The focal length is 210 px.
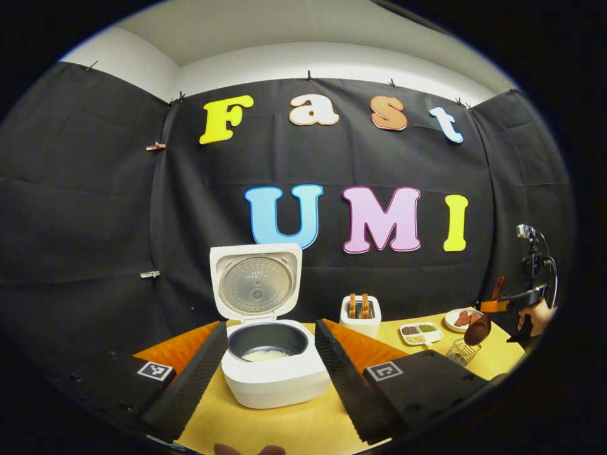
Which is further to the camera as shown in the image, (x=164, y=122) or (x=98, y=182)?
(x=164, y=122)

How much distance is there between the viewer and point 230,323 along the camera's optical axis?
731 mm

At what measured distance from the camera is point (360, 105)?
2.654 feet

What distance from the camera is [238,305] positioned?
0.501 meters

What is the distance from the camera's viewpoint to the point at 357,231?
0.817 meters

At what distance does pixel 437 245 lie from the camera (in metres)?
0.783

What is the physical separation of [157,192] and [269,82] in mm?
910

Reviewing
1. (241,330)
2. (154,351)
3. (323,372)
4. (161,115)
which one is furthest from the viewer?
(161,115)

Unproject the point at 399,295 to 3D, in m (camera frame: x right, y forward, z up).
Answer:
(0.447, 0.799, -0.339)

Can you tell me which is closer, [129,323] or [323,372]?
[323,372]

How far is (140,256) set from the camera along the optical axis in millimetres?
701

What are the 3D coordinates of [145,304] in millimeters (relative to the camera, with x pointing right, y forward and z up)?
(-734, 680, -427)

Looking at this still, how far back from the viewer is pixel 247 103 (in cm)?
83.1

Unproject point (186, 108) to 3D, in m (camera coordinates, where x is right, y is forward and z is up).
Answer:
(-0.641, 0.843, 0.812)

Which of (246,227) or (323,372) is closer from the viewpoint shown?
(323,372)

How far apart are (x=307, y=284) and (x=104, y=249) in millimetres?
890

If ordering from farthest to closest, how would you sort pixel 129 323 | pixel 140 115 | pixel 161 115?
pixel 161 115, pixel 140 115, pixel 129 323

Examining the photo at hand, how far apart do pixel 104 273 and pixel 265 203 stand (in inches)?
31.02

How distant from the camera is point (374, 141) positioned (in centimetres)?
80.7

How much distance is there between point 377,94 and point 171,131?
116.4 centimetres

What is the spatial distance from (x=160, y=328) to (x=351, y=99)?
5.431 feet

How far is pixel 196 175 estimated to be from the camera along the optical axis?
839 millimetres

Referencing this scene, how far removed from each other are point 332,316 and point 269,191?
680 mm
